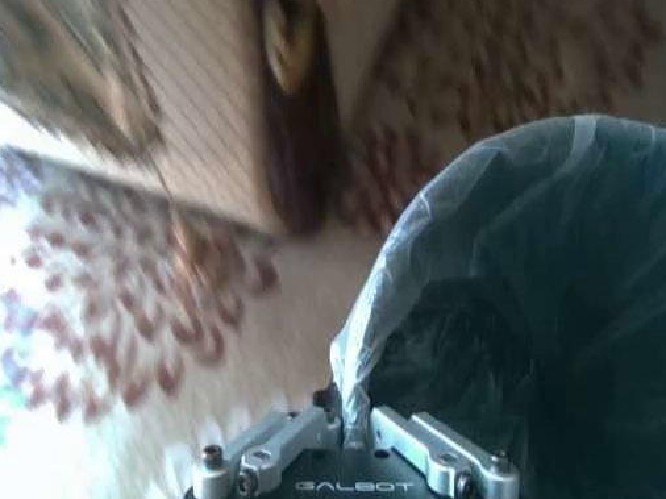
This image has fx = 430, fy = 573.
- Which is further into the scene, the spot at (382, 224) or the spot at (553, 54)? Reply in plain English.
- The spot at (553, 54) is farther.
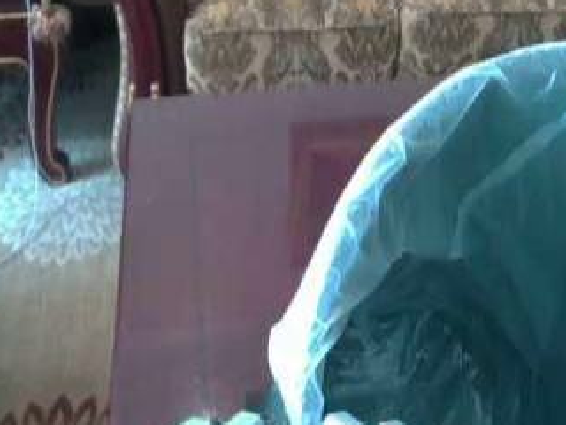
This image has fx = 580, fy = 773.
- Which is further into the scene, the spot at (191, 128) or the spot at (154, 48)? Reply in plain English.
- The spot at (154, 48) is farther.
